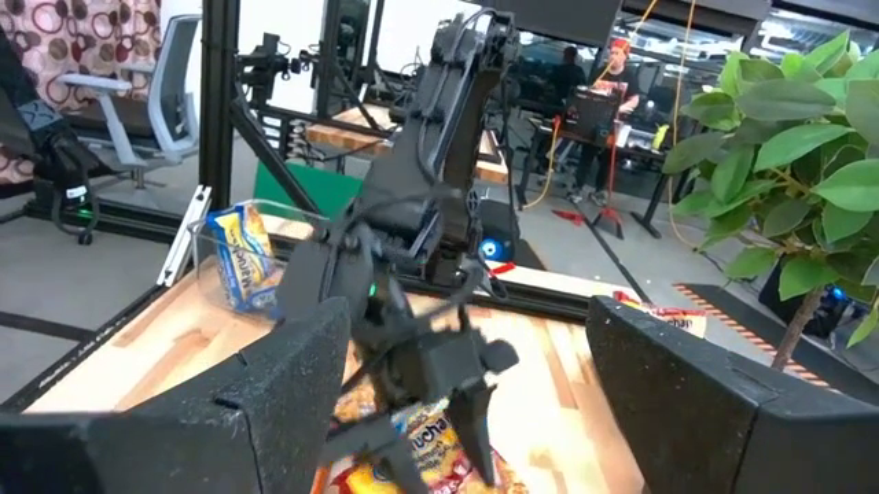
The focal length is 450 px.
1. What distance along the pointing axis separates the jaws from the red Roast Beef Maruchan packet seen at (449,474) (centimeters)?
18.9 cm
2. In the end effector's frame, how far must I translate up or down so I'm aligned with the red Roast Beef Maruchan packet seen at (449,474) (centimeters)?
25.9 cm down
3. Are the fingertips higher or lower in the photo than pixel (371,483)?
higher
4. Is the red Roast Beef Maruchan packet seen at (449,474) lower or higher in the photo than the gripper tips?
lower
